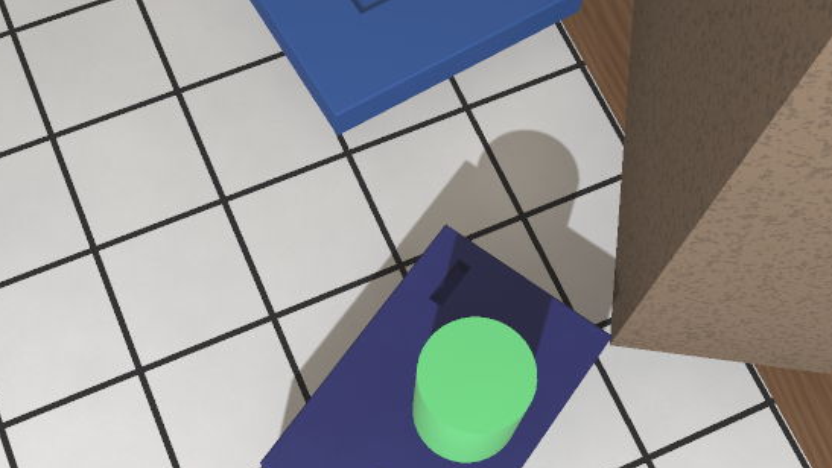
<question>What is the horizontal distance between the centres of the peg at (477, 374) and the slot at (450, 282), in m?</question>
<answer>0.04 meters</answer>
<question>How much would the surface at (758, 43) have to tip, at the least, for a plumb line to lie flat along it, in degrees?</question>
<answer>0°</answer>
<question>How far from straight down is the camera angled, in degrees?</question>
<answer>23°</answer>
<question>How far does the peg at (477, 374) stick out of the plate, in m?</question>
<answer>0.04 meters</answer>
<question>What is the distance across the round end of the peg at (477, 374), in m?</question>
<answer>0.03 meters</answer>
